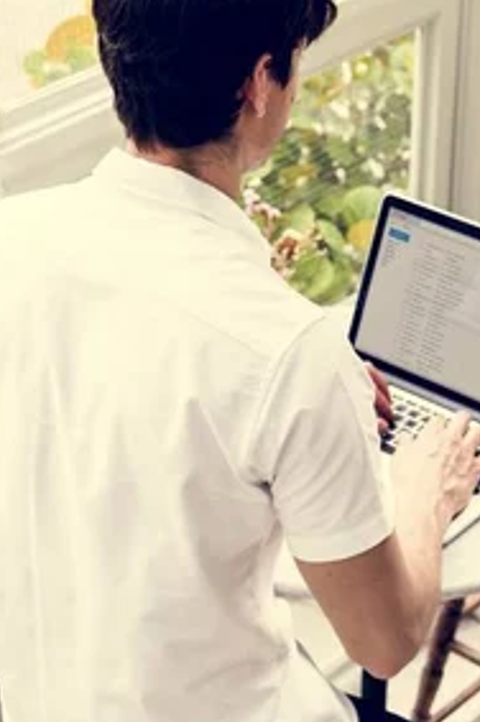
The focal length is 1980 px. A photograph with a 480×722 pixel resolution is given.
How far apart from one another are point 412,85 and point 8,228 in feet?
4.37

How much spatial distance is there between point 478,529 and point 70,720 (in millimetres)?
597

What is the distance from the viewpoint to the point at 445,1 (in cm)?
305

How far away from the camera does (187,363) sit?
177cm

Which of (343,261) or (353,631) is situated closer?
(353,631)

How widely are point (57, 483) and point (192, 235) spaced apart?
0.27 metres

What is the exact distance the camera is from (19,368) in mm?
1872

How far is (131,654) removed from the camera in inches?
75.5

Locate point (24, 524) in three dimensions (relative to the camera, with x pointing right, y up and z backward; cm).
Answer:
(-21, -16, -194)

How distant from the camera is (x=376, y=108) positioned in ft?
10.1

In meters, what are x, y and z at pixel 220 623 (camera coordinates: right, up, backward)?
(-0.02, -0.26, -1.94)

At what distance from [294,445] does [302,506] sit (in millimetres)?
75

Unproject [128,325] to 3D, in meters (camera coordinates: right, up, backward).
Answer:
(-0.10, 0.03, -1.80)

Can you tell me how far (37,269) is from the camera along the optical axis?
186 cm

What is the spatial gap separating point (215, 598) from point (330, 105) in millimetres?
1250

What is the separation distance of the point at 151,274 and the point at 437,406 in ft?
2.73

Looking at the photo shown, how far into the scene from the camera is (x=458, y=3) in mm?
3086

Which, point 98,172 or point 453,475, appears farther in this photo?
point 453,475

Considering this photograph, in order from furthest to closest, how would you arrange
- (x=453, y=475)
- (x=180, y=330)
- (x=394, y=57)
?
1. (x=394, y=57)
2. (x=453, y=475)
3. (x=180, y=330)

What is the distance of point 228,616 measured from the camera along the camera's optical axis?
1946 mm

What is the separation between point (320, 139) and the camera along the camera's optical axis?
300 cm

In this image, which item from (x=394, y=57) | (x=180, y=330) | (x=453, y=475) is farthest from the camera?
(x=394, y=57)
